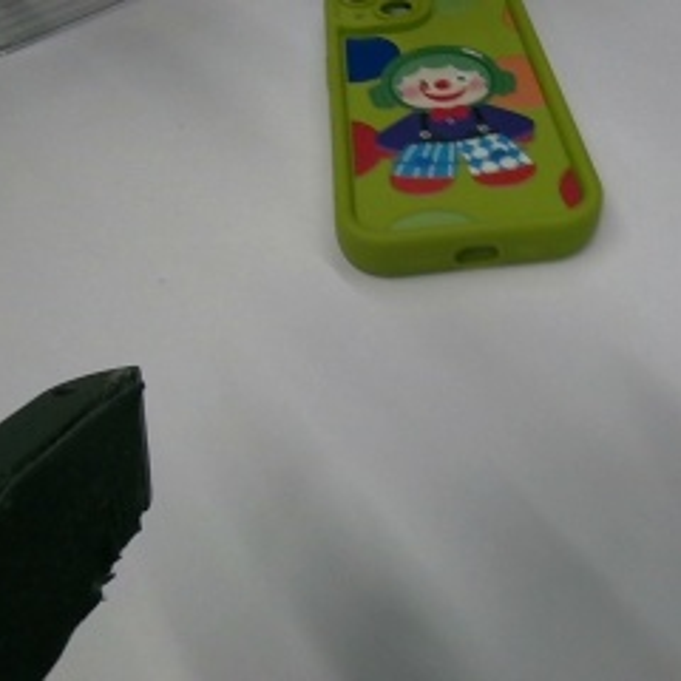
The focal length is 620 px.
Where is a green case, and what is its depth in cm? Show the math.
Pixel: (463, 171)
Edges: (334, 139), (575, 125)
Span in the image = √((575 − 334)² + (139 − 125)²) = 241 px
Actual span ≈ 7.3 cm
Depth = focal length × actual span ÷ span in the image = 620 × 7.3 ÷ 241 = 18.8 cm
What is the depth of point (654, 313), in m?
0.160
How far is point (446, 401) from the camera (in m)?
0.151
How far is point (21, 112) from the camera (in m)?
0.236
